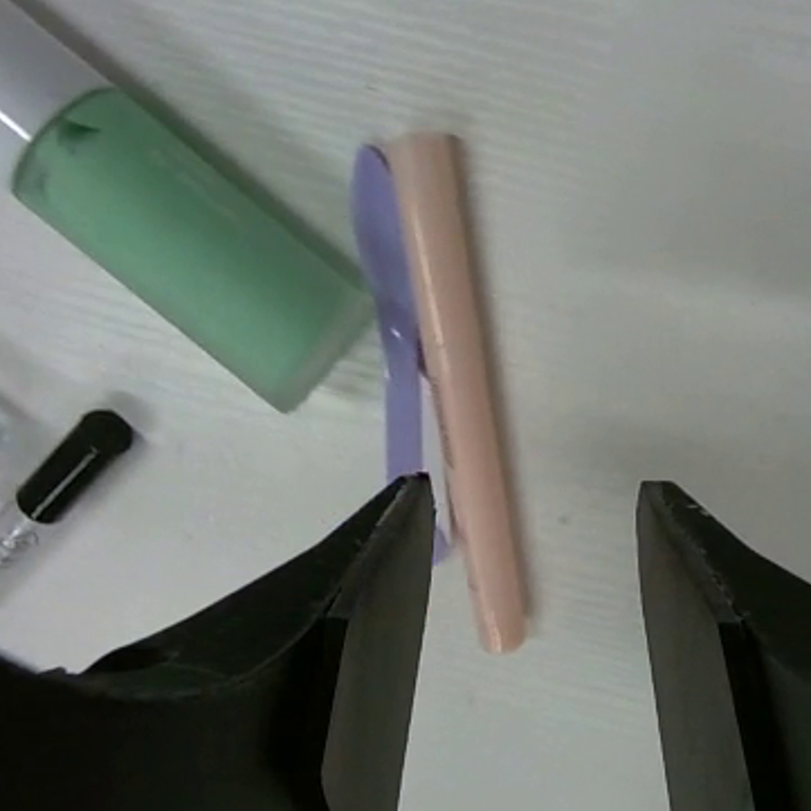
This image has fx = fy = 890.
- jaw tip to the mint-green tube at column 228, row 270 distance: 8cm.
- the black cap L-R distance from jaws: 11cm left.
